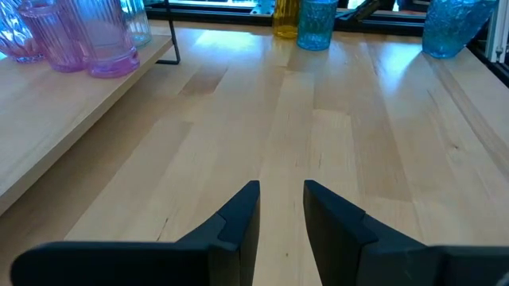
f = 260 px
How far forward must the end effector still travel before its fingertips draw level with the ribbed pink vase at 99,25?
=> 8.3 inches more.
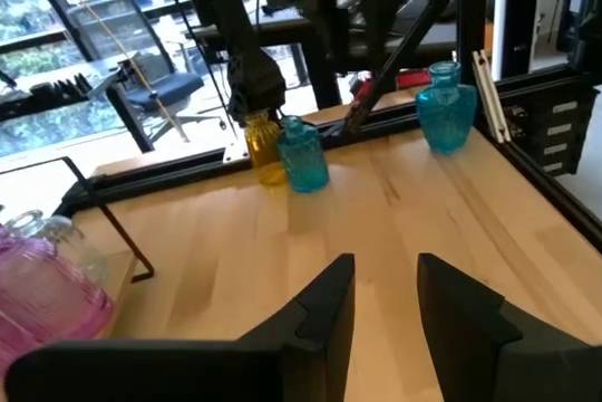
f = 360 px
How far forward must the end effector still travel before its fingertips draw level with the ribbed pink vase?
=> 6.6 inches more.
